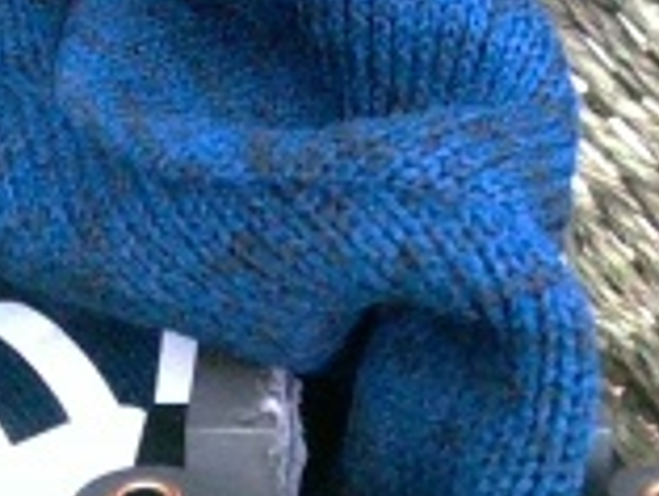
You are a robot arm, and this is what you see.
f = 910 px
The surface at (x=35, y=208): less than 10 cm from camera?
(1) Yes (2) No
1
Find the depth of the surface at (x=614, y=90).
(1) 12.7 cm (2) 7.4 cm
1
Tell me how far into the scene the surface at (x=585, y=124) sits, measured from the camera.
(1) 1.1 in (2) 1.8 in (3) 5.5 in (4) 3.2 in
3
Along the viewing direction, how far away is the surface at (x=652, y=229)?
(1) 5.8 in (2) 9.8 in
1
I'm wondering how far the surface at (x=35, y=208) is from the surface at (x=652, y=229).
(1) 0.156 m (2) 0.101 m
2
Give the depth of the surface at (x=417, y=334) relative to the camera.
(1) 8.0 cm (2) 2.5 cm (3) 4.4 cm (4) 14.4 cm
1
